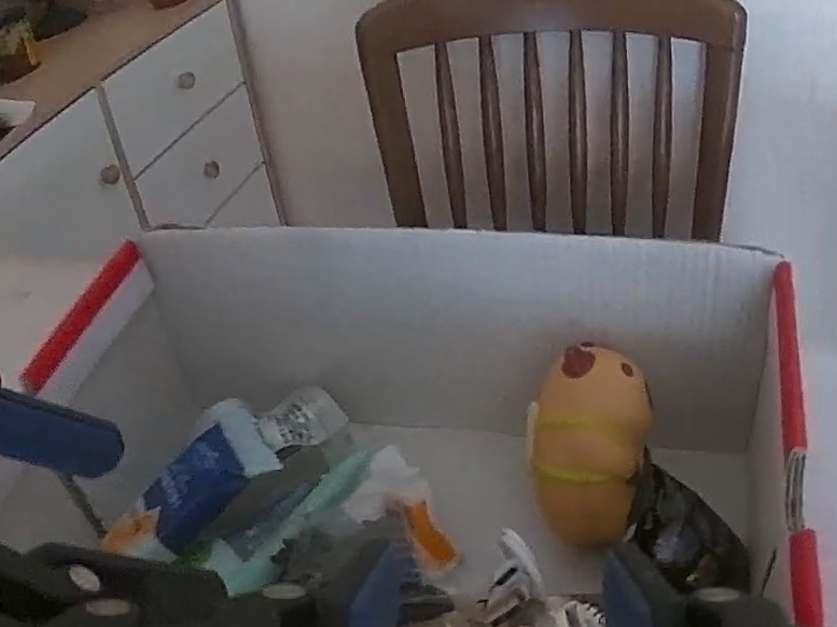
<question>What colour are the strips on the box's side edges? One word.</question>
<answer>Red</answer>
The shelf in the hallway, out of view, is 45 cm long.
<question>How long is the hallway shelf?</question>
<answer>45 cm long</answer>
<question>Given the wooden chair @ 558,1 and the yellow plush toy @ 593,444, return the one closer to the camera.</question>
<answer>the yellow plush toy</answer>
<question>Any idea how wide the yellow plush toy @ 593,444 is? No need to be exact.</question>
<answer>Close to 4 centimetres.</answer>
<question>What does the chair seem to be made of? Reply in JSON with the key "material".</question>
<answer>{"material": "wood"}</answer>
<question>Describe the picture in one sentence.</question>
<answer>An open white box with red edging holds crumpled packaging and a tan toy-like object with a face, with a slatted chair and white drawers behind it.</answer>
